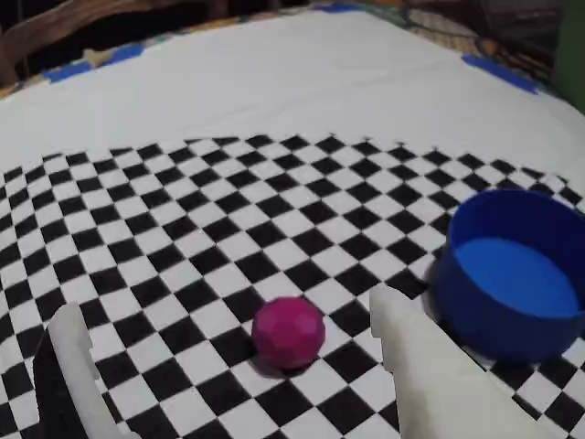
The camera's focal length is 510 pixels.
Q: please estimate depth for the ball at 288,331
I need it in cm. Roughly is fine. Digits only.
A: 21
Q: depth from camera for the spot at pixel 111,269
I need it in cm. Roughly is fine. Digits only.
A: 27
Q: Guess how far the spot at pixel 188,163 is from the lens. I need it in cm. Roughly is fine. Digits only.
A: 37
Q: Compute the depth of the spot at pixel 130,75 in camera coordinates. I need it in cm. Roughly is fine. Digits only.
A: 50
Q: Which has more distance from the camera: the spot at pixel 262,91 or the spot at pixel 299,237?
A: spot at pixel 262,91
